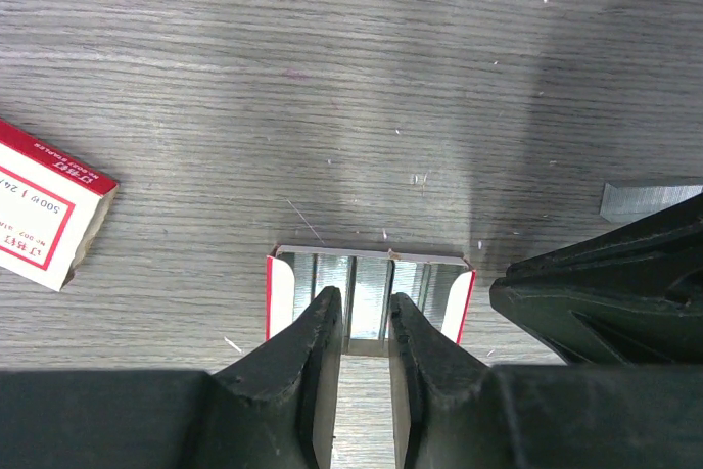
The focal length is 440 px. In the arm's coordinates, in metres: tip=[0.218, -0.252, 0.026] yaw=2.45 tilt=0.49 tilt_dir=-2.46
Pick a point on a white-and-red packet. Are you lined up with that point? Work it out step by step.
White-and-red packet: pixel (24, 199)
Where the gripper would land: (358, 284)
Error right in the image ≈ -0.099 m
Error up in the image ≈ 0.037 m
Image right, in the arm's axes = (cos(yaw), sin(yaw)) = (cos(2.45), sin(2.45)) = (-0.770, 0.638)
Image up, in the arm's axes = (-sin(yaw), cos(yaw)) = (-0.638, -0.770)
Move = error right × image right + error up × image up = -0.099 × (-0.770, 0.638) + 0.037 × (-0.638, -0.770) = (0.053, -0.092) m
Goal = tip + move = (0.218, -0.252) + (0.053, -0.092) = (0.271, -0.344) m
Length of the move = √(0.053² + (-0.092)²) = 0.106 m
Lined up (within 0.02 m)? 0.106 ≥ 0.02, so no
